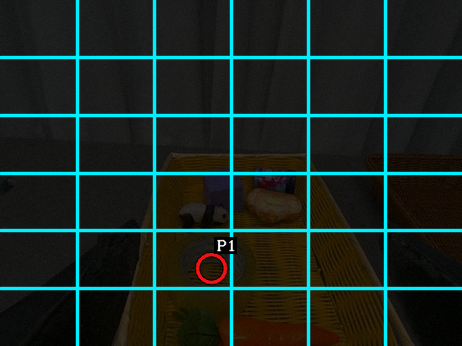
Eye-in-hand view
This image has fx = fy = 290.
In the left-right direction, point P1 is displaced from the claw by 0.037 metres left.
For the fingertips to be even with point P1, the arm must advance 0.214 metres.
